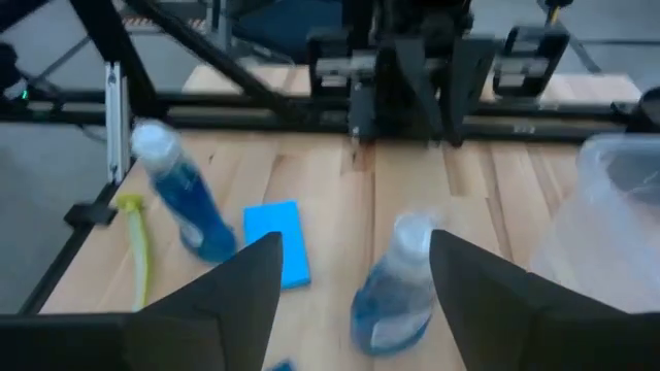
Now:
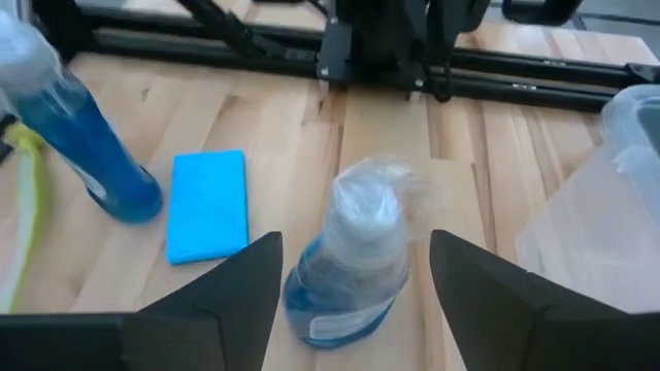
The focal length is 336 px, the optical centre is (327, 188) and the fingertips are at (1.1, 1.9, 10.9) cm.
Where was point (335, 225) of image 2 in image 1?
[394, 254]
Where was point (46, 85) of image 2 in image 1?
[178, 168]
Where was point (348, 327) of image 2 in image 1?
[401, 333]
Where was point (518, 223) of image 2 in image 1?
[531, 245]
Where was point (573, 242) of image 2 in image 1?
[574, 258]
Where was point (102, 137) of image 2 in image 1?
[205, 200]
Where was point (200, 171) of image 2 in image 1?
[265, 220]
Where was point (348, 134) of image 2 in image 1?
[379, 180]
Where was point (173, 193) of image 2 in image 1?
[246, 239]
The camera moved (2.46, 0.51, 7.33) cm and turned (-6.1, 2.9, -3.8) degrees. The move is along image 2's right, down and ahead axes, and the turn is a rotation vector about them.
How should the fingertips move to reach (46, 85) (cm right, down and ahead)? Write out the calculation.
Match in image 1: (178, 168)
Lens distortion: small
Without the rotation = (178, 168) rotated by (6.1, -2.9, 3.8) degrees = (158, 120)
Shift in x = 158 - 46 = 112 px
Pixels from centre = 158 - 327 = -169 px
Depth = (focal length × move right - pixels from centre × move ahead) / shift = (336 × 2.46 - (-169) × 7.33) / 112 = (826.56 - (-1238.77)) / 112 = 2065.33 / 112 = 18.4 cm
Right of the camera ≈ -15.6 cm
Down from the camera ≈ -5.8 cm
Offset = (right, down, depth) - fingertips = (-15.6, -5.8, 18.4) - (1.1, 1.9, 10.9) = (-16.7, -7.7, 7.5) cm
Between the fingers? no
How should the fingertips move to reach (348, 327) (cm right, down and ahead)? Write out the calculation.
Match in image 1: (401, 333)
Lens distortion: small
Without the rotation = (401, 333) rotated by (6.1, -2.9, 3.8) degrees = (373, 295)
Shift in y = 295 - 327 = -32 px
Pixels from centre = 295 - 188 = 107 px
Depth = (focal length × move down - pixels from centre × move ahead) / shift = (336 × 0.51 - 107 × 7.33) / (-32) = (171.36 - 784.31) / (-32) = -612.95 / (-32) = 19.2 cm
Right of the camera = (x - centre x) × depth / focal length = (348 - 327) × 19.2 / 336 = 1.2 cm
Down from the camera = (y - centre y) × depth / focal length = (327 - 188) × 19.2 / 336 = 7.9 cm
Offset = (right, down, depth) - fingertips = (1.2, 7.9, 19.2) - (1.1, 1.9, 10.9) = (0.1, 6.0, 8.3) cm
Between the fingers? no
